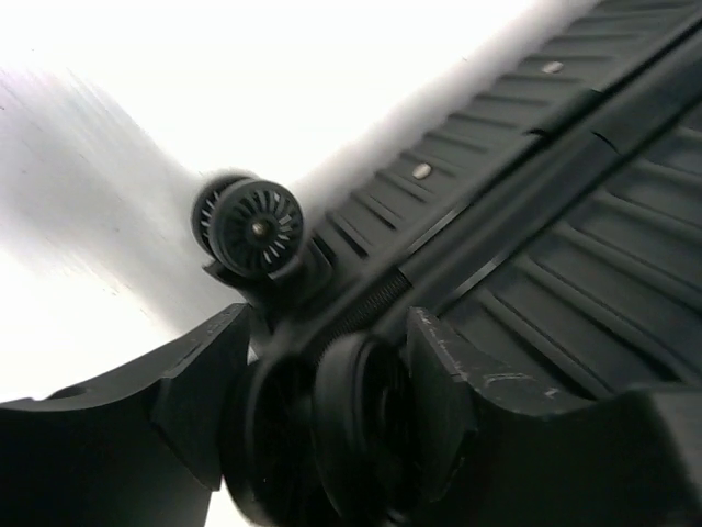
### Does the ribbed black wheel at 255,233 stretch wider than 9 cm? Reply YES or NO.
NO

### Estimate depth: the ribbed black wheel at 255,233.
22.3 cm

